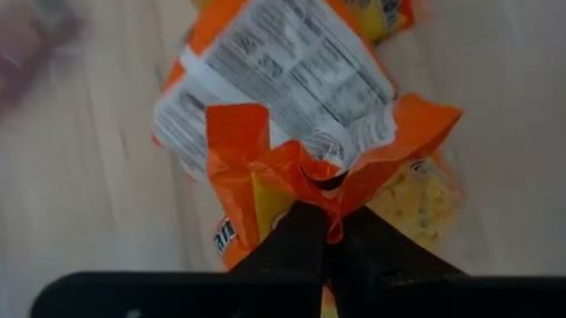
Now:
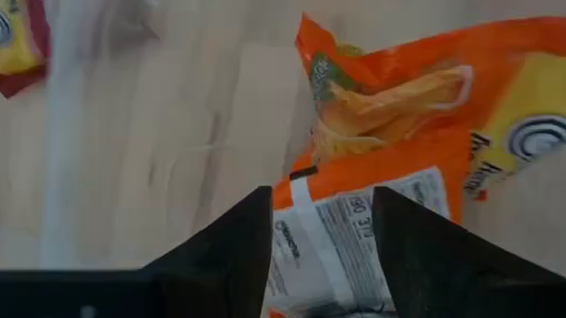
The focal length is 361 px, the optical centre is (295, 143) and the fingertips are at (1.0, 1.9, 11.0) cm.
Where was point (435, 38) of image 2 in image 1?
out of view
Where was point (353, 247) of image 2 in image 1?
[270, 93]
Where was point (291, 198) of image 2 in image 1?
[181, 64]
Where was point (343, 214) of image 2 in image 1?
[237, 59]
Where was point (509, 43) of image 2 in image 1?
out of view
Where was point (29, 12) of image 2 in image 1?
out of view
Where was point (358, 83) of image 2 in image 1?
out of view
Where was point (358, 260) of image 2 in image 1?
[282, 104]
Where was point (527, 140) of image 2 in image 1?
out of view
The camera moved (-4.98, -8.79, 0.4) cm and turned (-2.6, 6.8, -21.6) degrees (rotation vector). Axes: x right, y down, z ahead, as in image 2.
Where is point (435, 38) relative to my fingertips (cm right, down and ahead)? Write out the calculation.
In image 1: out of view, so can't triangulate
Estimated depth ≈ 11.9 cm
Right of the camera = (x − centre x) × depth ÷ focal length = (435 − 295) × 11.9 ÷ 361 = 4.6 cm
Down from the camera = (y − centre y) × depth ÷ focal length = (38 − 143) × 11.9 ÷ 361 = -3.5 cm
From the fingertips = (right, down, depth) − fingertips = (4.6, -3.5, 11.9) − (1.0, 1.9, 11.0) = (3.6, -5.4, 0.9) cm
Between the fingers? no
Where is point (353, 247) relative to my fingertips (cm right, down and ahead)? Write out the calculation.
In image 1: (270, 93)
Lens distortion: small
With the camera's turn undone = (270, 93) rotated by (2.6, -6.8, 21.6) degrees = (251, 62)
Shift in y = 62 − 247 = -185 px
Pixels from centre = 62 − 143 = -81 px
Depth = (focal length × move down − pixels from centre × move ahead) ÷ shift = (361 × (-8.79) − (-81) × 0.4) ÷ (-185) = (-3173.19 − (-32.4)) ÷ (-185) = -3140.79 ÷ (-185) = 17.0 cm
Right of the camera = (x − centre x) × depth ÷ focal length = (353 − 295) × 17.0 ÷ 361 = 2.7 cm
Down from the camera = (y − centre y) × depth ÷ focal length = (247 − 143) × 17.0 ÷ 361 = 4.9 cm
From the fingertips = (right, down, depth) − fingertips = (2.7, 4.9, 17.0) − (1.0, 1.9, 11.0) = (1.7, 3.0, 6.0) cm
Between the fingers? no
